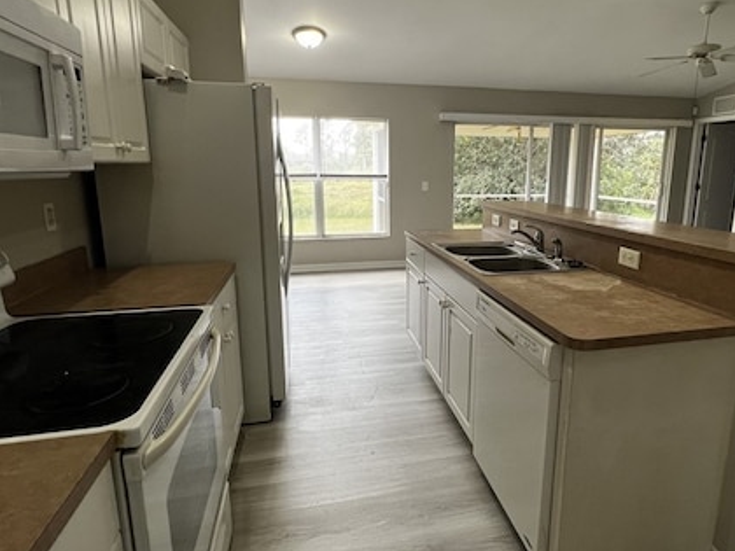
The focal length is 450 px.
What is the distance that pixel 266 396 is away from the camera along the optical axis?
2584 millimetres

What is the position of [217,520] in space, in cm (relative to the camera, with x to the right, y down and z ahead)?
(-47, 79, 158)

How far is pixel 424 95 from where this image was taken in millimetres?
5784

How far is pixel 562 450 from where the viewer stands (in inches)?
51.8

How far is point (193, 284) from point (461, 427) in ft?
4.86

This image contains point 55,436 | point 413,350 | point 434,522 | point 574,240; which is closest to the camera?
point 55,436

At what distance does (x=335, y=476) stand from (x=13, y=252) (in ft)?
5.02

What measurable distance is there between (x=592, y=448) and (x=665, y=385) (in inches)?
11.6

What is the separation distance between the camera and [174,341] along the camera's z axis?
1343 mm

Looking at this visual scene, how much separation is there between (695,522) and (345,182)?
5.11 meters

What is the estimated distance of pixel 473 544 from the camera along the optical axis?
1.69 meters

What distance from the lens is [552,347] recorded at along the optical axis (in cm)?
129

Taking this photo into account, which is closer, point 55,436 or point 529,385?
point 55,436

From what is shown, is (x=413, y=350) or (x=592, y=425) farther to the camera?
(x=413, y=350)

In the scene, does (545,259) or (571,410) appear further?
(545,259)

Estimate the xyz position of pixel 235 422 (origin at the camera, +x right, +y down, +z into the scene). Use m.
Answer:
(-0.61, 0.70, 2.30)

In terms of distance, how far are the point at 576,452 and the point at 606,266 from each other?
99 cm

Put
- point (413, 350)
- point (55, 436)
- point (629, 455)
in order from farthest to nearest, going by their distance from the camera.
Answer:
point (413, 350)
point (629, 455)
point (55, 436)

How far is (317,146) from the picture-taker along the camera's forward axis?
576 cm

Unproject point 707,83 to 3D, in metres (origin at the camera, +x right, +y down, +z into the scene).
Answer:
(4.92, -2.77, 5.90)

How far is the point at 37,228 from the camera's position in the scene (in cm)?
195

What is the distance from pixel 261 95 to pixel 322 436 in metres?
1.75

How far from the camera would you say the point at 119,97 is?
74.7 inches
